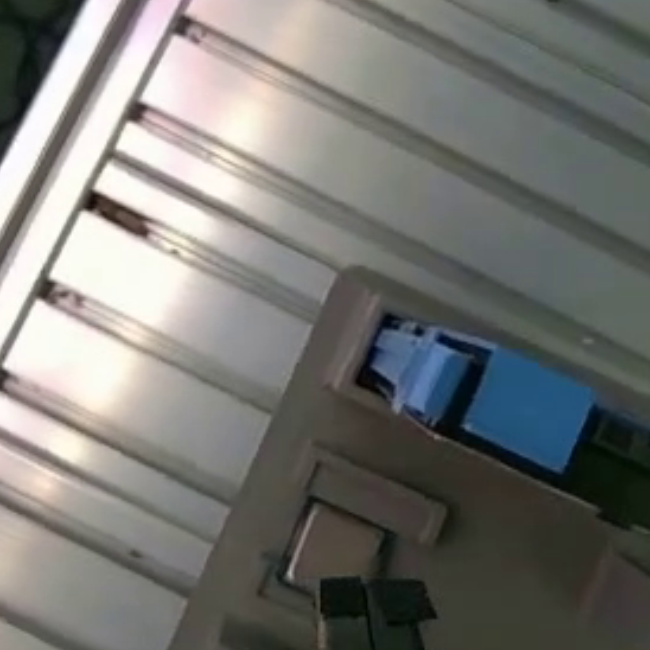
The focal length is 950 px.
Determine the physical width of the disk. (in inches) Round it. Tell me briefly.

The real-world width of the disk is close to 1 inch.

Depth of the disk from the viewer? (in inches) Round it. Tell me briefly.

From the lens, the disk is about 9 inches away.

